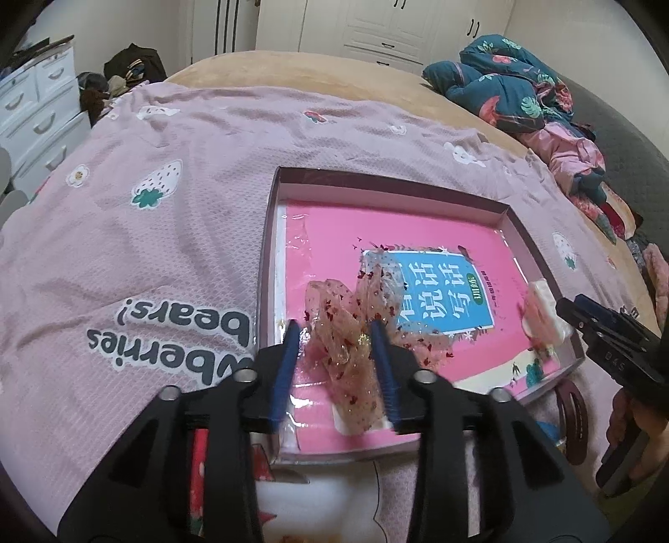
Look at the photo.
1. I need to know if the point at (361, 362) is closer than 7 centimeters to the camera. (Y/N)
N
2. How far away from the viewer does the point at (398, 459) sit? Round it.
13 centimeters
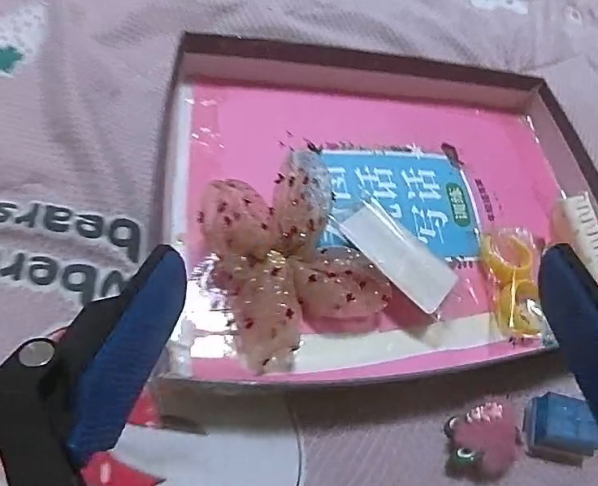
3. I need to know if the point at (133, 108) is closer than 22 centimeters to the camera. (Y/N)
N
4. How far away from the viewer does the point at (284, 143) sit? Round it.
32 centimeters
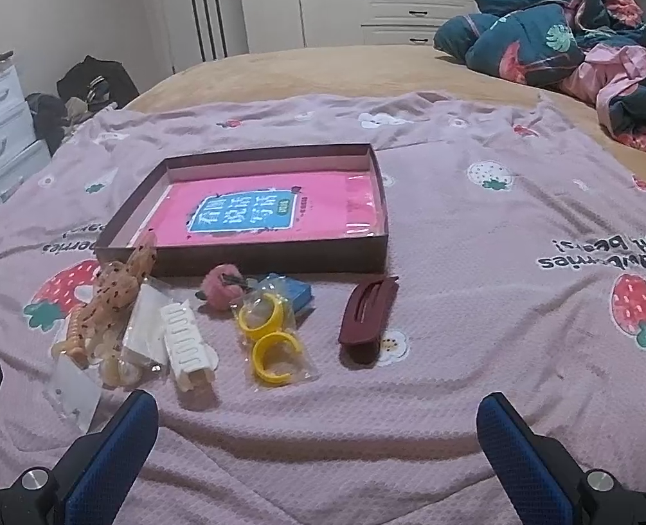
5. I need to know if the point at (336, 139) is closer than 100 centimeters to the camera. (Y/N)
Y
6. How far away from the viewer does the point at (560, 20) sit? Round it.
87 centimeters
